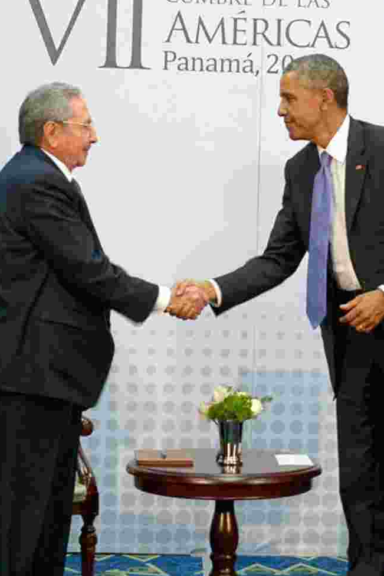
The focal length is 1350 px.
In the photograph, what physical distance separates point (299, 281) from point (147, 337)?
712 mm

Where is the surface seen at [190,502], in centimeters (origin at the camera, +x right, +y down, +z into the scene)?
(0, 94, 600)

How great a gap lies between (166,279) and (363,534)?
6.03ft

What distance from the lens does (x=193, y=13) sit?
231 inches

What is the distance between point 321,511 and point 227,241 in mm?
1271

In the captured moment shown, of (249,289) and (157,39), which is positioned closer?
(249,289)

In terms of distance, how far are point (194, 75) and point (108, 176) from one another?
22.8 inches

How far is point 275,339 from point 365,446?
1.58 m

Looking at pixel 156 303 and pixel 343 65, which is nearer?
pixel 156 303

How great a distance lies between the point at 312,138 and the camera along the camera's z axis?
4456 mm

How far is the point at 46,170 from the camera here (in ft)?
13.8

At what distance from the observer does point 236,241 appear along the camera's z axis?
5.93 metres

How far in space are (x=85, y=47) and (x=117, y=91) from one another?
23 centimetres

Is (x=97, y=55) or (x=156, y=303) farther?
(x=97, y=55)

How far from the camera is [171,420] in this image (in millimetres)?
5964

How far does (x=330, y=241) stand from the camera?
439cm

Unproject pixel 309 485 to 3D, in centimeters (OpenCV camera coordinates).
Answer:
(39, 65, 451)

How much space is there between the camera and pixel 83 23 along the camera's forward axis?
5812 millimetres

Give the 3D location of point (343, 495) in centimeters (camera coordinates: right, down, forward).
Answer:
(50, 68, 447)

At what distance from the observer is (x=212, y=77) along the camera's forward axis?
589cm

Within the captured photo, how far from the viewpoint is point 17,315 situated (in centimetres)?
417
